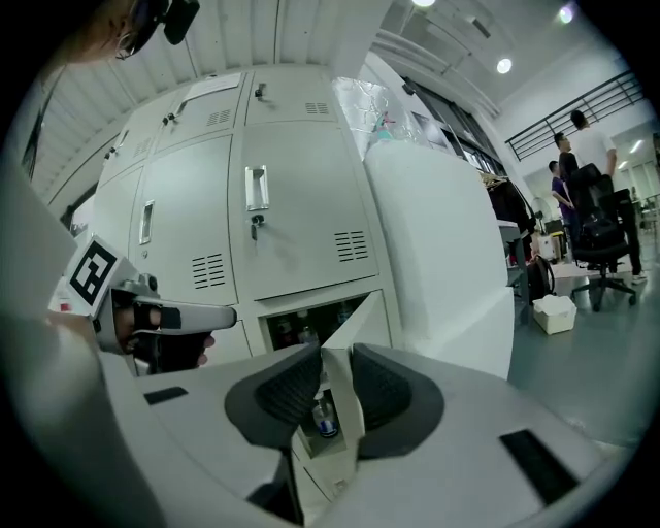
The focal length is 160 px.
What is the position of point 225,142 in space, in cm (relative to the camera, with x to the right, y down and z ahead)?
(-27.5, -30.8, 28.4)

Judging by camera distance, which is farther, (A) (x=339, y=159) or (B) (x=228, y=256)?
(A) (x=339, y=159)

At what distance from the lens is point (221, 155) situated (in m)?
0.280

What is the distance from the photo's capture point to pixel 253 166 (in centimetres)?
29.3

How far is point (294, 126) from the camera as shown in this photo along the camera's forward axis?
1.081ft

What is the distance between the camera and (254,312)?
0.271 metres

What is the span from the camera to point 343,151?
0.353 m

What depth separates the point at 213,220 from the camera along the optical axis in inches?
10.54

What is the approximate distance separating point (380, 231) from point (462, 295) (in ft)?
0.894

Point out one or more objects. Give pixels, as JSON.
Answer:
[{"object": "door", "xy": [363, 318]}, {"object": "small bottle", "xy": [323, 418]}]

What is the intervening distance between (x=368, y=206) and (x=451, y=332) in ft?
1.184

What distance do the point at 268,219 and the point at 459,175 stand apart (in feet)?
1.923

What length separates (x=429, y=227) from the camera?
1.065 ft

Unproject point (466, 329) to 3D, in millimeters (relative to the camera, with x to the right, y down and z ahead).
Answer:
(344, 168, 314)

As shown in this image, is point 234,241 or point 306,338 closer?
point 234,241

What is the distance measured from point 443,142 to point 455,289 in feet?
6.162

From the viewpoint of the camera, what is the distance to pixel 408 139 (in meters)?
0.446
